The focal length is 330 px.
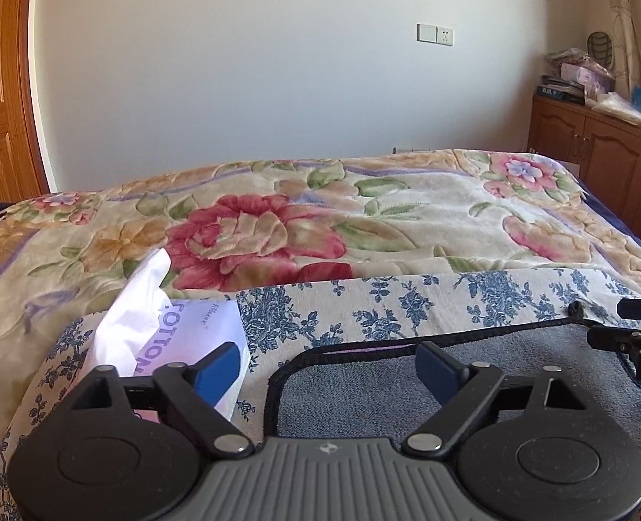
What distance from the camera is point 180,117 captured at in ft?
4.089

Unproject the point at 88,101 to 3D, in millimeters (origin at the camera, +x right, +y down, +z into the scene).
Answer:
(-1095, -752, 1115)

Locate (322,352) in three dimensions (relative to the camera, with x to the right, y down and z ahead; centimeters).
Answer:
(0.1, 6.9, 23.9)

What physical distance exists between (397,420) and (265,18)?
1427 mm

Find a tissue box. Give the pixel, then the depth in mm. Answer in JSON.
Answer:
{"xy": [194, 323], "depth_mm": 190}

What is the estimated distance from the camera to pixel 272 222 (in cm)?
48.1

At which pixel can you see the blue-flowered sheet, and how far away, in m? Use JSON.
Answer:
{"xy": [371, 310], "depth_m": 0.284}

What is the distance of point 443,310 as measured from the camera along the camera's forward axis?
0.279 metres

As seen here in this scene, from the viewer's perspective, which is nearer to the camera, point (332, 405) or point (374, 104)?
point (332, 405)

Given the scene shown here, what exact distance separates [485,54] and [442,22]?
257 millimetres

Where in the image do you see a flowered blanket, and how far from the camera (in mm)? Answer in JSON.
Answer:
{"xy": [371, 221], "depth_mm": 476}

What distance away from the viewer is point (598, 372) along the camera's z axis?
7.11 inches

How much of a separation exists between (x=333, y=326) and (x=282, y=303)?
5.3 cm

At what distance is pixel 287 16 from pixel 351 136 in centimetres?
61.2

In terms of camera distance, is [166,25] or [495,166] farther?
[166,25]

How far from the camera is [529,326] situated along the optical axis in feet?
0.803

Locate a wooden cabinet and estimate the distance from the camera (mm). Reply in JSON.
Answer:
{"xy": [591, 151], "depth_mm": 965}

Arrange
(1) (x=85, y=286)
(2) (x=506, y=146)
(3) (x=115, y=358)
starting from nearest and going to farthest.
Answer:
(3) (x=115, y=358) → (1) (x=85, y=286) → (2) (x=506, y=146)

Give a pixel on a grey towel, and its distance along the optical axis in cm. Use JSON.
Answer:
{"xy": [524, 349], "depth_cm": 22.0}

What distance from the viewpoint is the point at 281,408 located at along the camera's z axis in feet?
0.637

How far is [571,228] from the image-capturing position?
18.29 inches

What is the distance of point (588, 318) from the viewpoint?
254 mm
